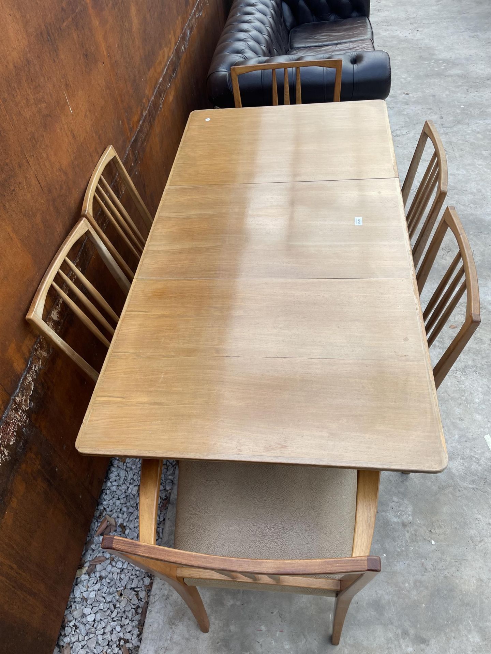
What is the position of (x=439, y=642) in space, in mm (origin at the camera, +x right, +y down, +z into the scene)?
(597, 972, 1363)

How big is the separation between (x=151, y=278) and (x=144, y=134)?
1118mm

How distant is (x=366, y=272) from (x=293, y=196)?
45 cm

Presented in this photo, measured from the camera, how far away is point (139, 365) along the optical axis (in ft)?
3.93

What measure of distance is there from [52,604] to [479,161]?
131 inches

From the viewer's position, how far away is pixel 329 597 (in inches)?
58.1

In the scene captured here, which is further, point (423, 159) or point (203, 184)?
point (423, 159)

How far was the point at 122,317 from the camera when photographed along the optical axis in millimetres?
1312

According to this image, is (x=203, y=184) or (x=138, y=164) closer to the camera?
(x=203, y=184)

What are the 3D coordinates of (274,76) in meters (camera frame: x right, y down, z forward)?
(0.15, -1.27, 2.25)

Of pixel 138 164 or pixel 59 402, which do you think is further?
pixel 138 164

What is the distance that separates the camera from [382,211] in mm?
1482

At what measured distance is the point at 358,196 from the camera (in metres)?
1.55

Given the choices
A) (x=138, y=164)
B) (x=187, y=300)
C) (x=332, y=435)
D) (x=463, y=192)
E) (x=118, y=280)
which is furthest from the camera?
(x=463, y=192)

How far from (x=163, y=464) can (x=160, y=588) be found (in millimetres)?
461

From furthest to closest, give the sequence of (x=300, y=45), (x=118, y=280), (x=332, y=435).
(x=300, y=45) > (x=118, y=280) > (x=332, y=435)

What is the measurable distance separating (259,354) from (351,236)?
536mm

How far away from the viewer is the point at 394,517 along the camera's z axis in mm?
1611

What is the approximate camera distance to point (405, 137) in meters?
3.21

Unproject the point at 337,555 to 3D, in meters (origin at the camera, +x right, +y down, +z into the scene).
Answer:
(0.23, 0.57, 1.11)

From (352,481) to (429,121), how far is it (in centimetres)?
141

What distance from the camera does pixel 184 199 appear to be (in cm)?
165

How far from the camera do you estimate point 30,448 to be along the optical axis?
1.30 m
